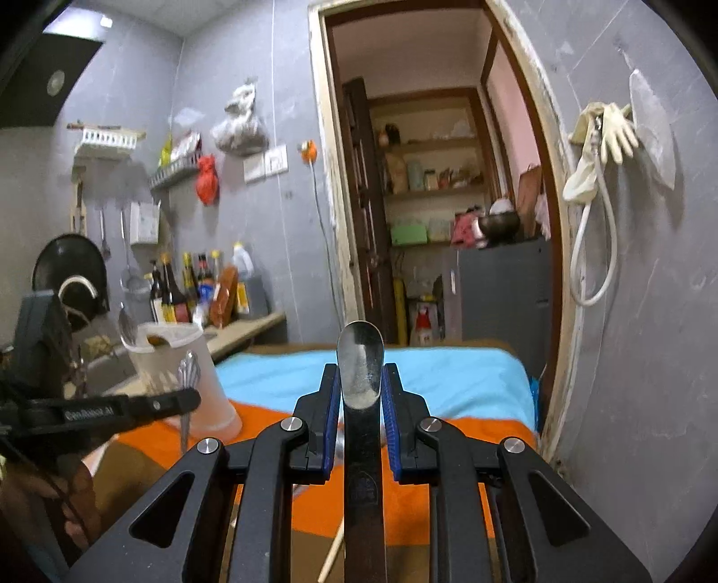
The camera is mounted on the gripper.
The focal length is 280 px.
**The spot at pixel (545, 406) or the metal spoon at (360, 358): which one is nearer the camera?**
The metal spoon at (360, 358).

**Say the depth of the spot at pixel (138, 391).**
14.5 in.

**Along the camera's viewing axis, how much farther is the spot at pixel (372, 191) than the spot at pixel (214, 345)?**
35.2 in.

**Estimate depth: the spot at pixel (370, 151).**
57.8 in.

